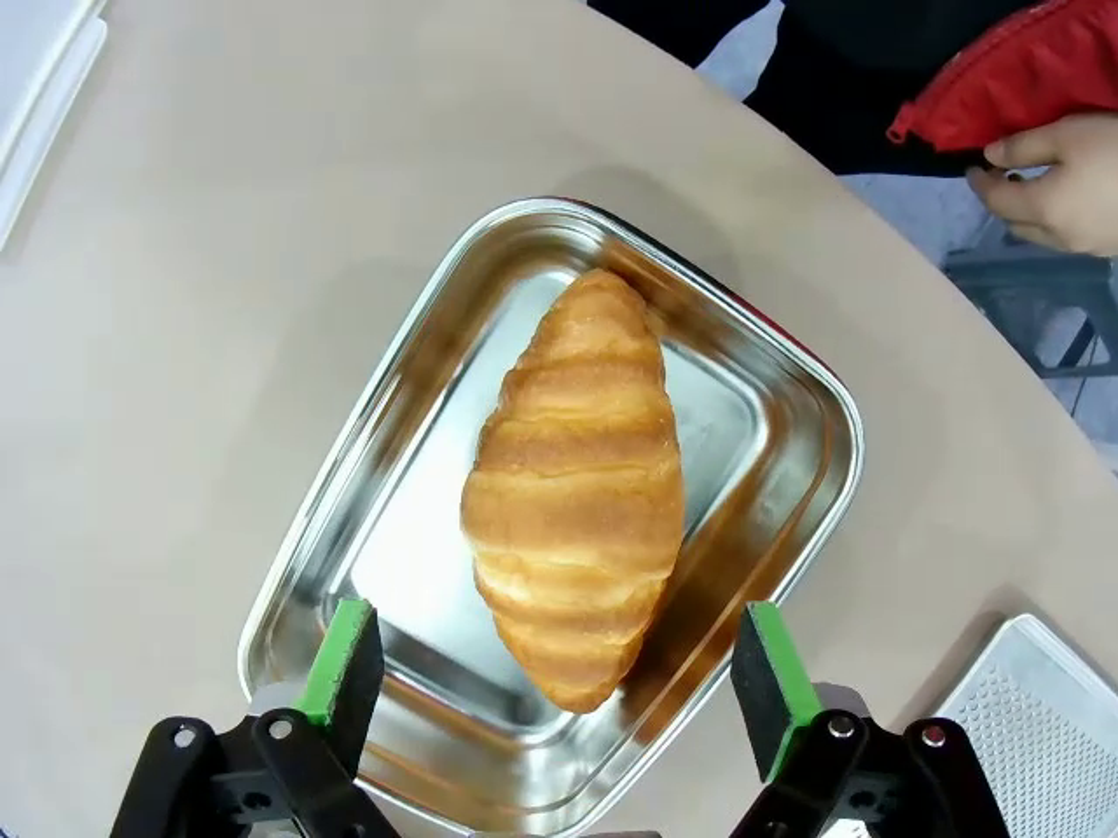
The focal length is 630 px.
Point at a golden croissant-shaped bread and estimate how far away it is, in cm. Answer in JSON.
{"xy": [572, 496], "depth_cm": 17.2}
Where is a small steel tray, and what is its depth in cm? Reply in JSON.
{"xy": [467, 749], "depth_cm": 21.6}
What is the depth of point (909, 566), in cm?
22.6
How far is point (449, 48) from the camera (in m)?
0.189
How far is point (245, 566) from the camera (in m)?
0.221
